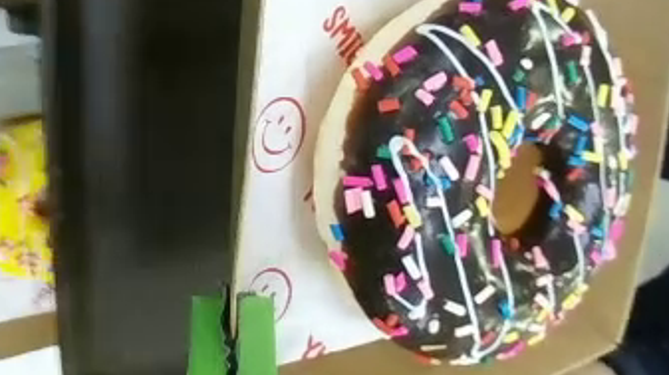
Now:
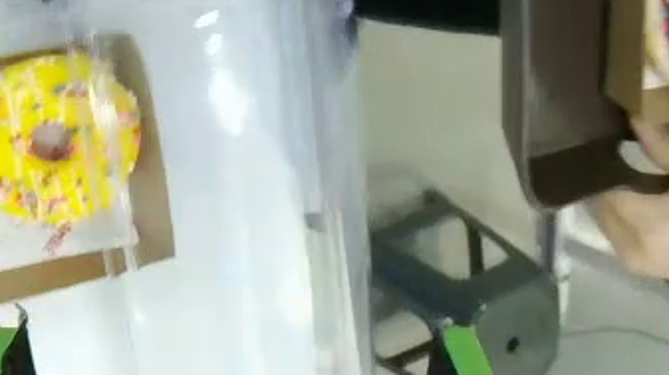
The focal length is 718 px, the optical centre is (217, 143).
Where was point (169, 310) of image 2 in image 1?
hidden
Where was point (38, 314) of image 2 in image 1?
[20, 365]
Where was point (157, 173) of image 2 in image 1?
hidden
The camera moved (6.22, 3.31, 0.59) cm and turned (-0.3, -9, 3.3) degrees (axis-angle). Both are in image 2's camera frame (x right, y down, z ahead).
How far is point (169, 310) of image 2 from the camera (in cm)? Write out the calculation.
In image 1: hidden, so can't triangulate
Depth ~ 44.5 cm
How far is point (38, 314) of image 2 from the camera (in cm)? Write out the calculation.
In image 1: (20, 365)
Lens distortion: too large to triangulate
Depth ~ 41.5 cm
